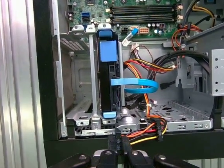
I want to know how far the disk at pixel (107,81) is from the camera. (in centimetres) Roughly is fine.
approx. 20 cm
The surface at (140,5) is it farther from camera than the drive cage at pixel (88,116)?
yes
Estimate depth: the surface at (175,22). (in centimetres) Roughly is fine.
approx. 34 cm
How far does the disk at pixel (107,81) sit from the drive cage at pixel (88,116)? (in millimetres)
approx. 61 mm
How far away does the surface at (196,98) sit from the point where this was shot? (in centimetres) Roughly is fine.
approx. 30 cm
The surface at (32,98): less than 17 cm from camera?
no
